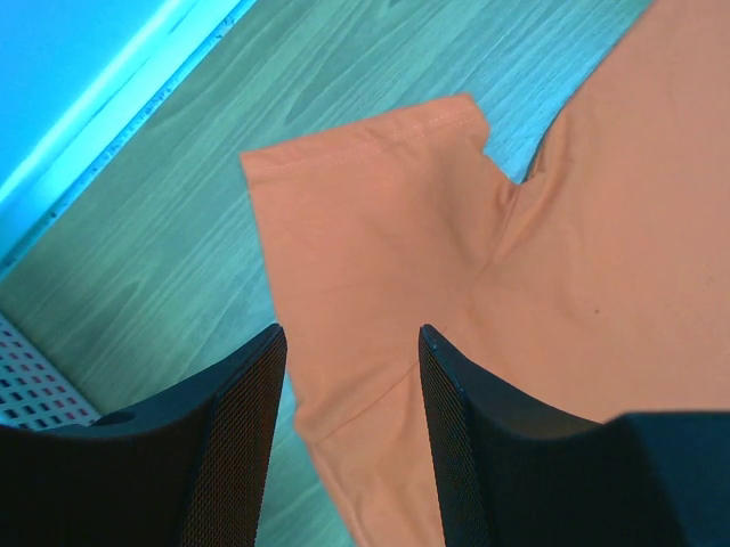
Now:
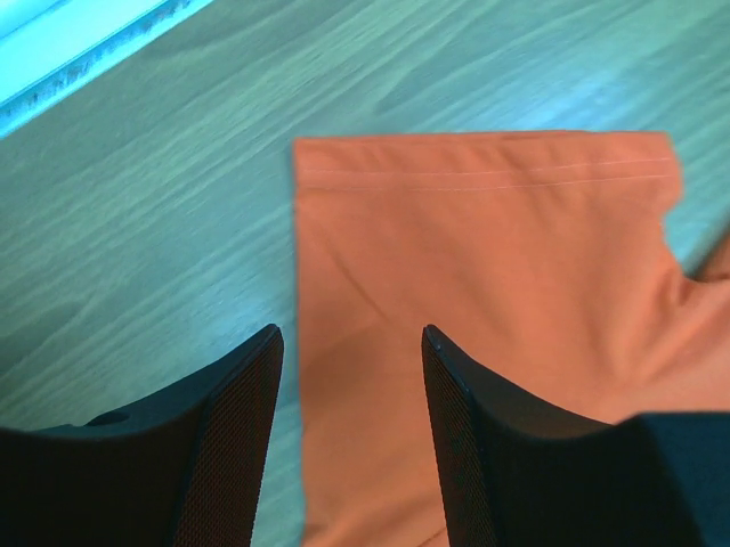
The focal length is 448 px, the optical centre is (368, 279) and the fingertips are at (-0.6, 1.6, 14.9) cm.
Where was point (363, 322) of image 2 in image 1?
[307, 259]
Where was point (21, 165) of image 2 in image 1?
[93, 206]
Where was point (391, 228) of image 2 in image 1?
[311, 195]
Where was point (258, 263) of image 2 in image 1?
[235, 233]
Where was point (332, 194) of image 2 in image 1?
[270, 182]
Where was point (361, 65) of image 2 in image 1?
[270, 98]
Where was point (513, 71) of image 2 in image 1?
[365, 75]
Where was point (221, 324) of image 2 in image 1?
[219, 277]
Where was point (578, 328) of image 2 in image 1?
[444, 233]
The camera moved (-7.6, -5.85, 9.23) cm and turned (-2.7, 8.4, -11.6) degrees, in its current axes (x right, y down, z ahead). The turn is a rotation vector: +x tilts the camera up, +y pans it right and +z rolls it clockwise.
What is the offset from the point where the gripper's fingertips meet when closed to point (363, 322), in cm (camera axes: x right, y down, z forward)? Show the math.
Same point in image 1: (307, 259)
Lens distortion: small
With the camera's turn undone = (307, 259) rotated by (2.7, -8.4, 11.6) degrees = (246, 218)
Shift in x = 246 - 363 = -117 px
Pixels from centre = 246 - 368 = -122 px
Depth = (focal length · move right - pixels from centre · move ahead) / shift = (448 · (-7.6) - (-122) · 9.23) / (-117) = (-3404.8 - (-1126.06)) / (-117) = -2278.74 / (-117) = 19.5 cm
Right of the camera = (x - centre x) · depth / focal length = (363 - 368) · 19.5 / 448 = -0.2 cm
Down from the camera = (y - centre y) · depth / focal length = (322 - 279) · 19.5 / 448 = 1.9 cm
Offset = (right, down, depth) - fingertips = (-0.2, 1.9, 19.5) - (-0.6, 1.6, 14.9) = (0.4, 0.3, 4.6) cm
Between the fingers? no
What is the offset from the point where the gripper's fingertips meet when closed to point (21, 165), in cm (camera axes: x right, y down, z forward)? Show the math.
Same point in image 1: (93, 206)
Lens distortion: small
With the camera's turn undone = (93, 206) rotated by (2.7, -8.4, 11.6) degrees = (15, 107)
Shift in y = 107 - 165 = -58 px
Pixels from centre = 107 - 279 = -172 px
Depth = (focal length · move down - pixels from centre · move ahead) / shift = (448 · (-5.85) - (-172) · 9.23) / (-58) = (-2620.8 - (-1587.56)) / (-58) = -1033.24 / (-58) = 17.8 cm
Right of the camera ≈ -14.0 cm
Down from the camera ≈ -4.6 cm
Offset = (right, down, depth) - fingertips = (-14.0, -4.6, 17.8) - (-0.6, 1.6, 14.9) = (-13.4, -6.2, 2.9) cm
Between the fingers? no
